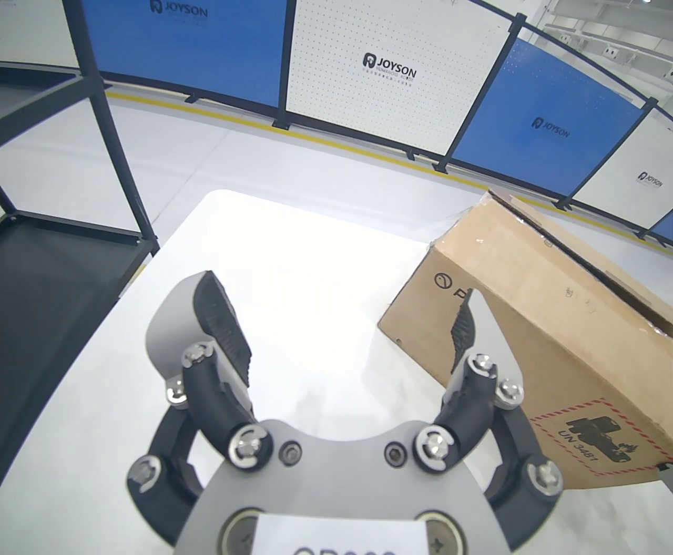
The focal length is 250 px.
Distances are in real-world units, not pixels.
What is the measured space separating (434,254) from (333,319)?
0.173m

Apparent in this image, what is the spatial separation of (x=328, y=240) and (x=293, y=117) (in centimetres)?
207.4

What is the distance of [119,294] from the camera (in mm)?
520

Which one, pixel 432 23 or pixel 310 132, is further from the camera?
pixel 310 132

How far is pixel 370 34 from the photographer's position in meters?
1.631

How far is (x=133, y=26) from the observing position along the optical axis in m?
1.503

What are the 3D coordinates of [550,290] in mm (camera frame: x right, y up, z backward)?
(198, -13, -232)

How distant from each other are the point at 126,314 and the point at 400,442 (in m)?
0.362

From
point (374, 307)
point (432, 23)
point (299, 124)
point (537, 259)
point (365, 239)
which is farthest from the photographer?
point (299, 124)

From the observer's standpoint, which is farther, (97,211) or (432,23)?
(432,23)

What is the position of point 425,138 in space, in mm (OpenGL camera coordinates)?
(720, 1211, -2153)

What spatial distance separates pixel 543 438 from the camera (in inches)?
10.38

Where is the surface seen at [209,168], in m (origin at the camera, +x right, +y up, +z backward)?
(-0.805, 0.662, -1.487)

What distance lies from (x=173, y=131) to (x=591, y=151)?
343.8cm

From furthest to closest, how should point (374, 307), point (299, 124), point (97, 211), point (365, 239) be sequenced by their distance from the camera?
point (299, 124) > point (97, 211) > point (365, 239) > point (374, 307)

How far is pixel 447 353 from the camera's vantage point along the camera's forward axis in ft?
0.970

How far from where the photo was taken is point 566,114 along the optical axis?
1.900 meters

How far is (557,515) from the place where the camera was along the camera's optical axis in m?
0.255

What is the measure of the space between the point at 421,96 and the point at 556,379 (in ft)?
7.572

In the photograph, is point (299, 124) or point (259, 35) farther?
point (299, 124)

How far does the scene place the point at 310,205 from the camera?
1.516m

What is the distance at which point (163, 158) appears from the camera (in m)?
1.434

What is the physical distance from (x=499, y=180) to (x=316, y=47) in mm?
1988
